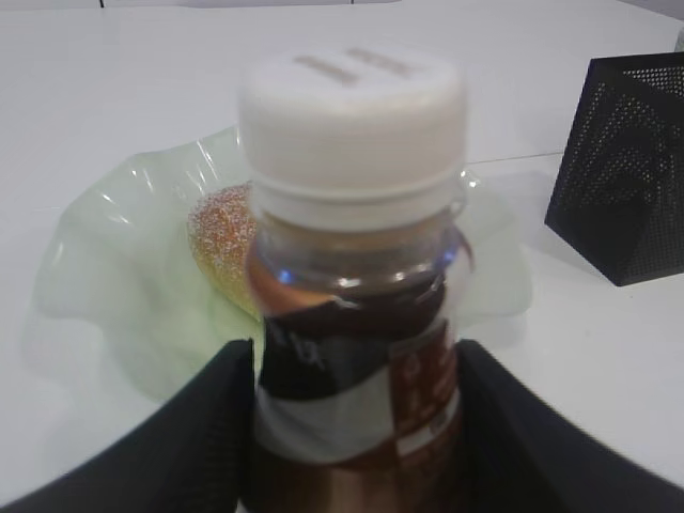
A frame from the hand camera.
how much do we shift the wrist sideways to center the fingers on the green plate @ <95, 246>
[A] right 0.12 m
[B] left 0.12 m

B

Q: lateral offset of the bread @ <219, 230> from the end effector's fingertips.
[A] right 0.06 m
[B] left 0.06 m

B

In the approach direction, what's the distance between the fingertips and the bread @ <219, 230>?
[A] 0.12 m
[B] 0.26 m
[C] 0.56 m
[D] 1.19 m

A

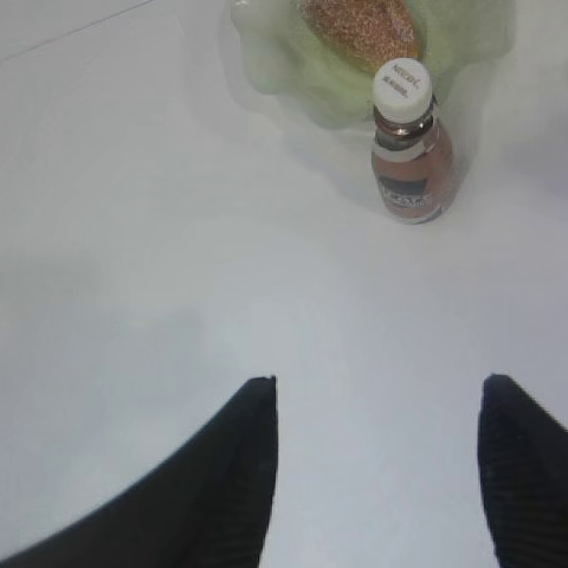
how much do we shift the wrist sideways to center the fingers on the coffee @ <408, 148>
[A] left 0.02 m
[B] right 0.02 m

B

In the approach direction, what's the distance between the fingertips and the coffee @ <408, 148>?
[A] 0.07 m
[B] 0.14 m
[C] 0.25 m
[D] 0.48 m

C

